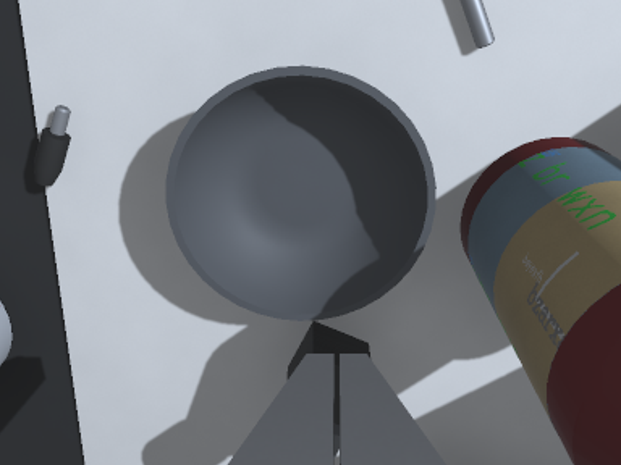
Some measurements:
1. Does the bowl at column 301, row 192 fall at a range of less than 0.5 metres from the camera? Answer in JSON.
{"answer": true}
2. Where along the depth axis is the surface at column 44, row 422, counting from the camera (meters)? Answer in JSON.
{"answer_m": 0.296}
3. Checking: how far is the plug at column 52, row 149 from my camera right now (meters)? Answer in JSON.
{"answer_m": 0.227}
4. Which object, the surface at column 570, row 428 or the surface at column 439, row 423, has more distance to the camera? Answer in JSON.
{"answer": "surface at column 439, row 423"}
5. Camera-to-surface at column 418, row 341 range (meters)? Answer in JSON.
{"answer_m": 0.271}
6. What's the range from the camera to the surface at column 274, row 389 (meters)? Answer in JSON.
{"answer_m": 0.283}
7. Depth-wise, how much farther is the surface at column 10, row 281 than the surface at column 616, row 444 (meters)? Answer in JSON.
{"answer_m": 0.140}
